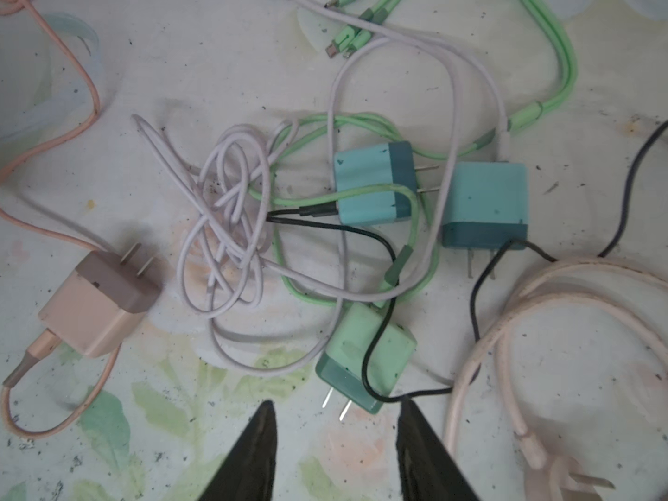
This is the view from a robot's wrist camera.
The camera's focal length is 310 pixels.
[request] Would pushing the plug located at x=105, y=295 to the right, as seen from the camera, move it toward the charger block located at x=486, y=210?
[reply] yes
[request] Split the photo with one vertical cut so the teal adapter located at x=378, y=163 and the plug located at x=105, y=295 land in different parts: is the plug located at x=105, y=295 in the left or right part?
[reply] left
[request] Starting at the teal adapter located at x=378, y=163 in the picture, which direction, left or right, leads horizontally to the charger block located at x=486, y=210?
[reply] right
[request] If you scatter-plot the objects' pixel coordinates on matplotlib's default y-up axes without inverting them, which of the plug located at x=105, y=295 or the teal adapter located at x=378, y=163 is plotted higher?
[reply] the plug
